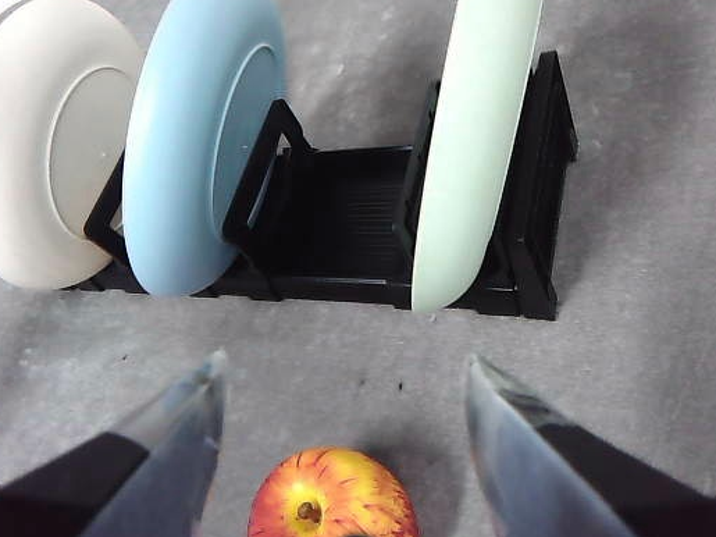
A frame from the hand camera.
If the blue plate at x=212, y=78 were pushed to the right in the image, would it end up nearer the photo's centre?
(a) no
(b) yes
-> (b)
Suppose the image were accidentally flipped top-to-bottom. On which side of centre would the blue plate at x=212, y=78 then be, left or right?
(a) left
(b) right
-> (a)
